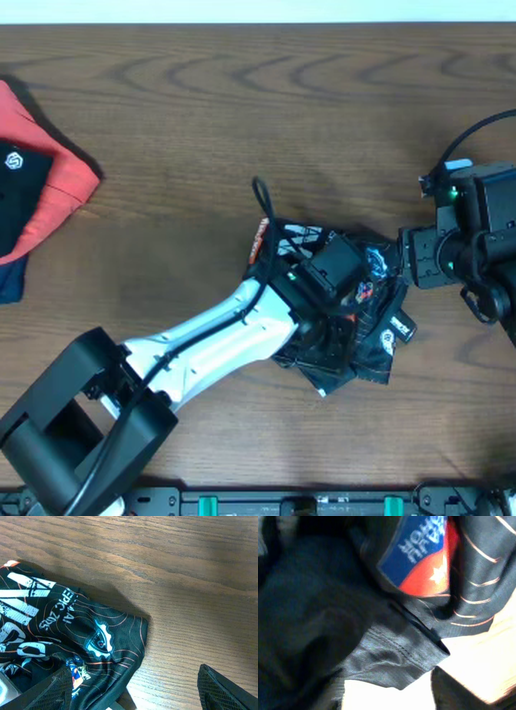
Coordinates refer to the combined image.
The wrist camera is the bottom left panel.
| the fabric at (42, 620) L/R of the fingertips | left |
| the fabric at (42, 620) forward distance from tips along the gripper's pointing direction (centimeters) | 12 |
